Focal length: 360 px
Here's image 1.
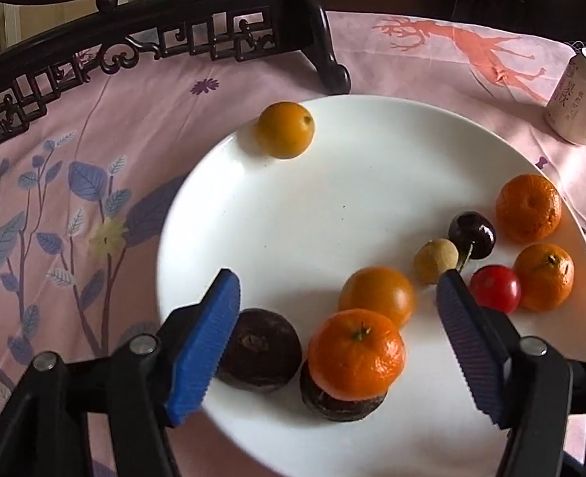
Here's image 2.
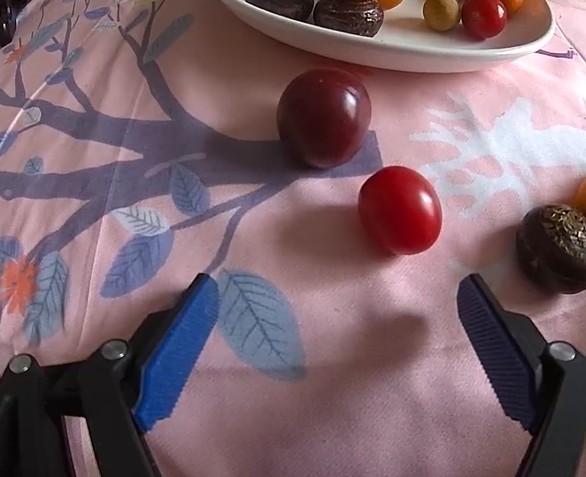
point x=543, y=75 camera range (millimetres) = 177
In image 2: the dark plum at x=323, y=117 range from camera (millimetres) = 129
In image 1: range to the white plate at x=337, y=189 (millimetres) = 238
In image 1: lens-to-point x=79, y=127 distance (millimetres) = 278
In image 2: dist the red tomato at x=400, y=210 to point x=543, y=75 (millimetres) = 169
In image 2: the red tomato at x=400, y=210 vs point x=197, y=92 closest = red tomato at x=400, y=210
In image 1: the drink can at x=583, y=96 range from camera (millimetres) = 239
